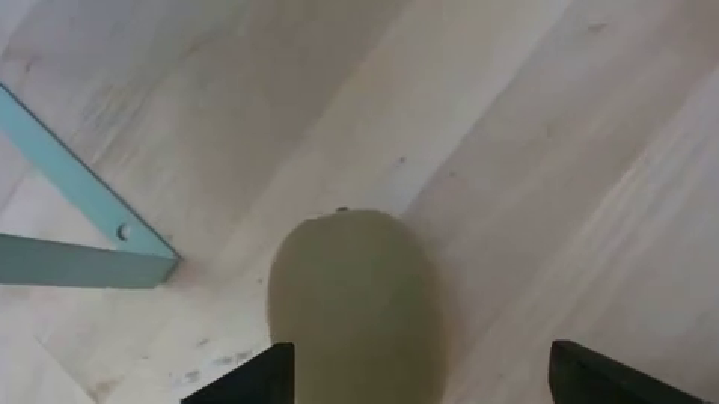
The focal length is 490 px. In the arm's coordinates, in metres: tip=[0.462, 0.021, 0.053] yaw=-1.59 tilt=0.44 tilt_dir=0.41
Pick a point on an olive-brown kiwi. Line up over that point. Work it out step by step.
Olive-brown kiwi: pixel (354, 329)
Going straight down, the gripper lands at: (436, 339)
Gap right in the image: about -0.024 m
Gap up in the image: about 0.004 m
Image right, in the arm's axes = (cos(yaw), sin(yaw)) = (cos(-1.59), sin(-1.59)) = (-0.019, -1.000)
Image up, in the arm's axes = (-sin(yaw), cos(yaw)) = (1.000, -0.019)
Move = gap right * image right + gap up * image up = -0.024 * (-0.019, -1.000) + 0.004 * (1.000, -0.019) = (0.004, 0.024) m
New position = tip + move = (0.462, 0.021) + (0.004, 0.024) = (0.466, 0.045) m
Distance to move = sqrt(0.004^2 + 0.024^2) = 0.024 m
Lined up to begin with (within 0.02 m)? 0.024 >= 0.02, so no
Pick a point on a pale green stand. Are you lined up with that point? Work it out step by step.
Pale green stand: pixel (24, 254)
Going straight down, the gripper lands at: (436, 339)
Gap right in the image: about -0.099 m
Gap up in the image: about 0.025 m
Image right, in the arm's axes = (cos(yaw), sin(yaw)) = (cos(-1.59), sin(-1.59)) = (-0.019, -1.000)
Image up, in the arm's axes = (-sin(yaw), cos(yaw)) = (1.000, -0.019)
Move = gap right * image right + gap up * image up = -0.099 * (-0.019, -1.000) + 0.025 * (1.000, -0.019) = (0.027, 0.099) m
New position = tip + move = (0.462, 0.021) + (0.027, 0.099) = (0.489, 0.120) m
Distance to move = sqrt(0.027^2 + 0.099^2) = 0.103 m
Lined up (within 0.02 m)? 0.103 >= 0.02, so no
